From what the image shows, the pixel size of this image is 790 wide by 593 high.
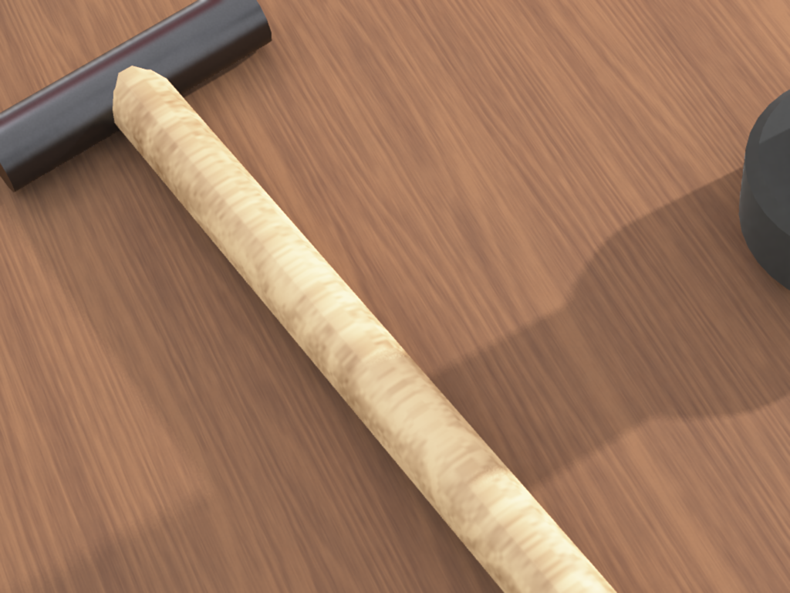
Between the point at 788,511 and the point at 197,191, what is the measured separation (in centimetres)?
21.9

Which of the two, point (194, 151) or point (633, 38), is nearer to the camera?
point (194, 151)

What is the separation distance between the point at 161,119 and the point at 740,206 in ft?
0.656

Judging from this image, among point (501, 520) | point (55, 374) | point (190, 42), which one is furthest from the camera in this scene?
point (190, 42)

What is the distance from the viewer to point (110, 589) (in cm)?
50.2

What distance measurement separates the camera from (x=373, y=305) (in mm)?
550

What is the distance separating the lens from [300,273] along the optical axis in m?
0.529

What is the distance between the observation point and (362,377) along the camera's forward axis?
50.7cm

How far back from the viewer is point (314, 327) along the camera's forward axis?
1.705 feet

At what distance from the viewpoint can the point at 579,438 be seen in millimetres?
514

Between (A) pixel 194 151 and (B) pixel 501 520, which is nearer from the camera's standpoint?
(B) pixel 501 520

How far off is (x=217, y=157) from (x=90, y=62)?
0.068 meters

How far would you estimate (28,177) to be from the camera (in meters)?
0.582

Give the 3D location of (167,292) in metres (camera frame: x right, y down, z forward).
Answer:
(-0.078, -0.001, 0.562)

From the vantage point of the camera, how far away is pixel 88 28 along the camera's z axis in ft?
2.086

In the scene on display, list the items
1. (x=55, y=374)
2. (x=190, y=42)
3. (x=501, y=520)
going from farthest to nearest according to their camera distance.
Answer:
(x=190, y=42)
(x=55, y=374)
(x=501, y=520)

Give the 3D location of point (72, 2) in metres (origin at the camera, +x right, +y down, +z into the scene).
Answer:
(-0.126, -0.115, 0.644)

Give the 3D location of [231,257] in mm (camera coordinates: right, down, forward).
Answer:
(-55, -13, 548)

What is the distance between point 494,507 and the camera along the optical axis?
47.6 cm

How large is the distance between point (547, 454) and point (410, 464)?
4.7 cm

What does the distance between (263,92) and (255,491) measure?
0.165 meters

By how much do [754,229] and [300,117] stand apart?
0.171m

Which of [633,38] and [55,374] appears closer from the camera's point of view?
[55,374]
